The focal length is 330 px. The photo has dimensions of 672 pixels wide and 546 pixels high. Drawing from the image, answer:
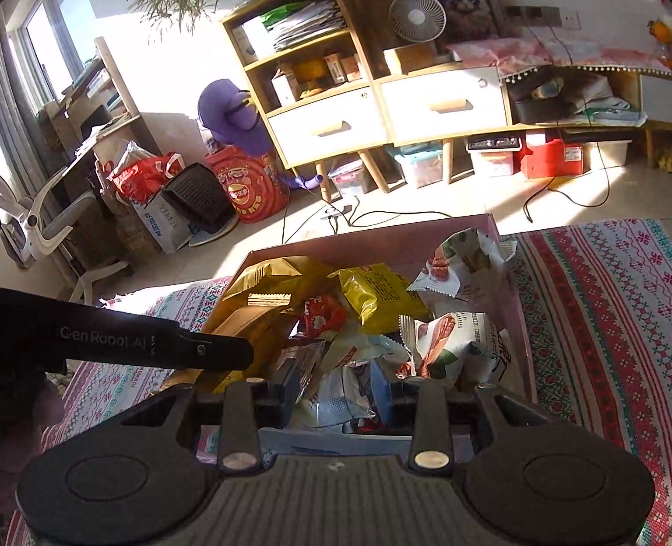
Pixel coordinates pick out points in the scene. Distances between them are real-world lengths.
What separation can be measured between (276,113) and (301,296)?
92.4cm

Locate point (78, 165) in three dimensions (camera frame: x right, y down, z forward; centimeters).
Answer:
(-137.5, -60.2, 126.8)

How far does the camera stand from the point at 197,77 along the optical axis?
1163 mm

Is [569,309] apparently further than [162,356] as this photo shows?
Yes

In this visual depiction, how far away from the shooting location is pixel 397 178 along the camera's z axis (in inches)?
45.81

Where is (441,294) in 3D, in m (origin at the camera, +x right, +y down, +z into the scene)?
(0.064, 0.013, 0.192)

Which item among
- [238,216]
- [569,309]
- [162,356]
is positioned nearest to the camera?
[162,356]

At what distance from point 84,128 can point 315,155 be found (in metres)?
1.672

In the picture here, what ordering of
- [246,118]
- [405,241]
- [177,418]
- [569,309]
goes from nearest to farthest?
[177,418], [569,309], [405,241], [246,118]

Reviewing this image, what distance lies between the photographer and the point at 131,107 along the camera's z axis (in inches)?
50.79

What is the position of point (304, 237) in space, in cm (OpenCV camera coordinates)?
(-10.4, -11.9, 109.2)

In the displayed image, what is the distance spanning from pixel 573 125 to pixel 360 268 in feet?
3.197

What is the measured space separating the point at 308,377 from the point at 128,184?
1496mm

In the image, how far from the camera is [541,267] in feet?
0.816

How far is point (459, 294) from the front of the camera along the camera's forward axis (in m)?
0.178

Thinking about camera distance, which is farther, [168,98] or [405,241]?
[168,98]

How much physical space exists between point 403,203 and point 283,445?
3.162ft

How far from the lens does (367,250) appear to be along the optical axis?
312mm

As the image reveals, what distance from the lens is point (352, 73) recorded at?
0.960 m

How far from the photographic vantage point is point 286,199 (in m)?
1.335

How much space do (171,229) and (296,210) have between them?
627mm

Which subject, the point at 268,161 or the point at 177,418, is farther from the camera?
the point at 268,161

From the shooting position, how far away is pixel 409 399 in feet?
0.305
